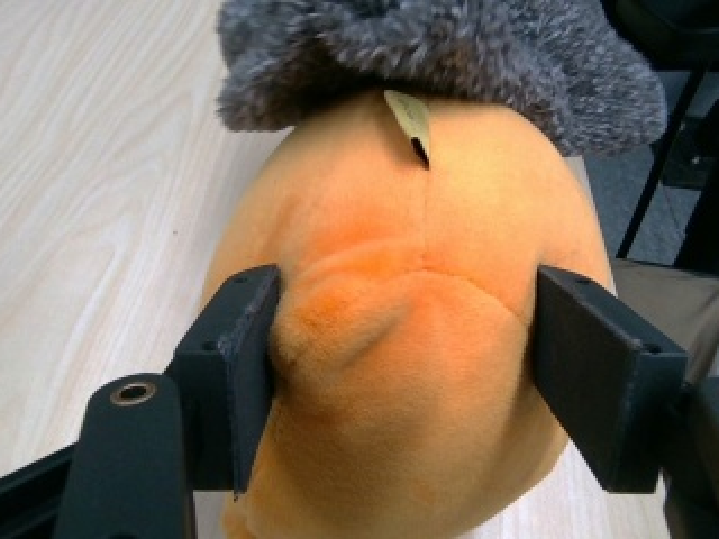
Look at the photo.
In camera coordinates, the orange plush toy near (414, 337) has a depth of 84 mm.
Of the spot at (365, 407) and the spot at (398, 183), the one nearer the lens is the spot at (365, 407).
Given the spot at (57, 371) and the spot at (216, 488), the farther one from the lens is the spot at (57, 371).
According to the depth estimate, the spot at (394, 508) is 89 mm from the camera.
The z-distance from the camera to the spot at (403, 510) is 89 mm.
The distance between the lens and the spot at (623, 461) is 70 mm.
